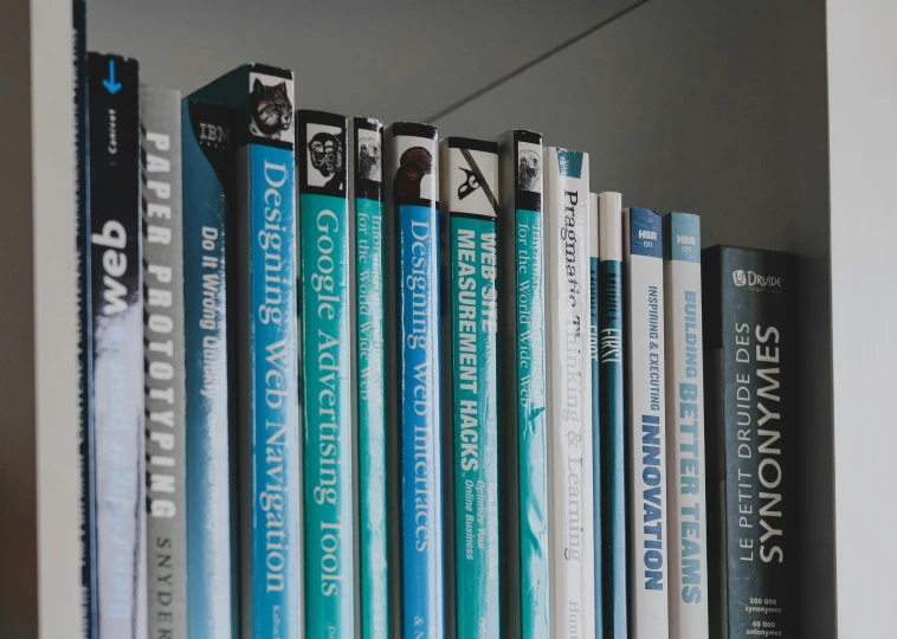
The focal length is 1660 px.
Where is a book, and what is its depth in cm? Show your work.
Position in the image: (116, 350)
Endpoints: (111, 57), (121, 634)
Apparent size = √((121 − 111)² + (634 − 57)²) = 577 px
Real size ≈ 20.0 cm
Distance = focal length × real size / apparent size = 1660 × 20.0 / 577 = 57.5 cm
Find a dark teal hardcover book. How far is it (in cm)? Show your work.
Position in the image: (210, 365)
Endpoints: (210, 104), (214, 634)
Apparent size = √((214 − 210)² + (634 − 104)²) = 530 px
Real size ≈ 19.4 cm
Distance = focal length × real size / apparent size = 1660 × 19.4 / 530 = 60.8 cm
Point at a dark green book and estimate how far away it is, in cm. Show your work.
Position in the image: (752, 441)
Endpoints: (748, 250), (752, 637)
Apparent size = √((752 − 748)² + (637 − 250)²) = 387 px
Real size ≈ 17.6 cm
Distance = focal length × real size / apparent size = 1660 × 17.6 / 387 = 75.5 cm
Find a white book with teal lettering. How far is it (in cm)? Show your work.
Position in the image: (645, 421)
Endpoints: (641, 208), (649, 638)
Apparent size = √((649 − 641)² + (638 − 208)²) = 430 px
Real size ≈ 18.8 cm
Distance = focal length × real size / apparent size = 1660 × 18.8 / 430 = 72.6 cm
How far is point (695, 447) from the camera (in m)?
0.74
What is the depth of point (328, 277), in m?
0.64
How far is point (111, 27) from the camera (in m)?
0.77
